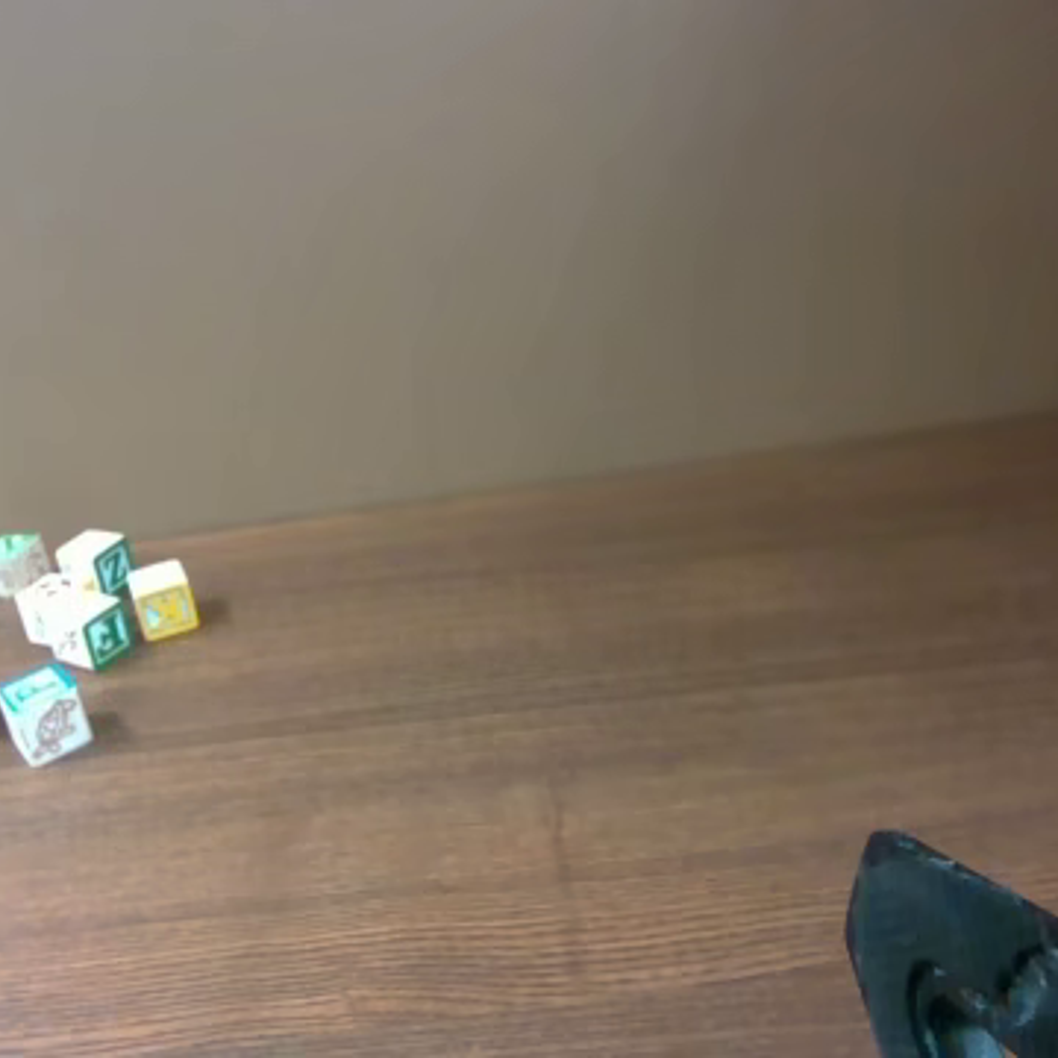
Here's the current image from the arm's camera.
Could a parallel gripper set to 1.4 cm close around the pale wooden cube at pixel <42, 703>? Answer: nope
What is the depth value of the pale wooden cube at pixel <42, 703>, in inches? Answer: In camera coordinates, the pale wooden cube at pixel <42, 703> has a depth of 16.4 in.
